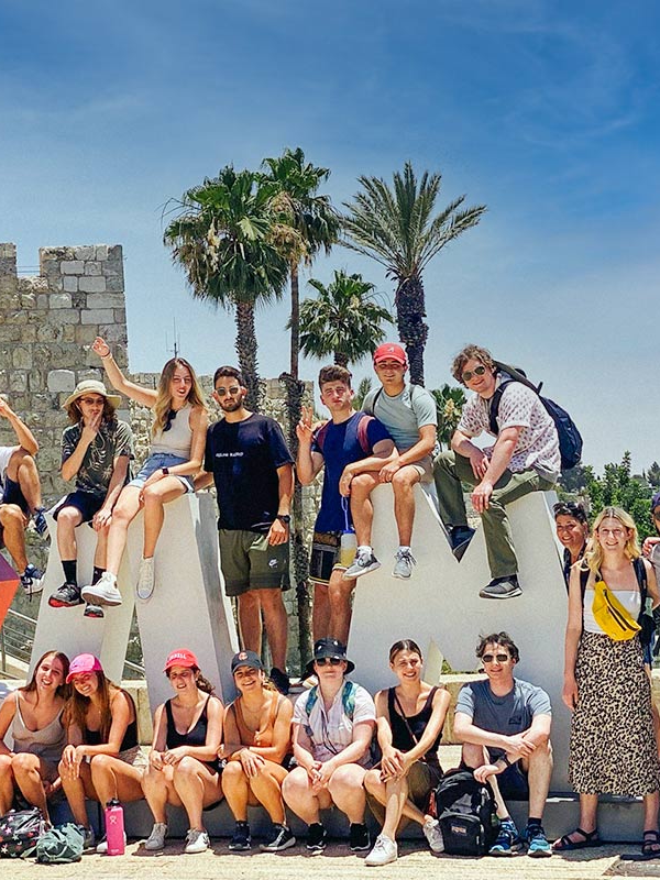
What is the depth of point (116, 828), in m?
7.070
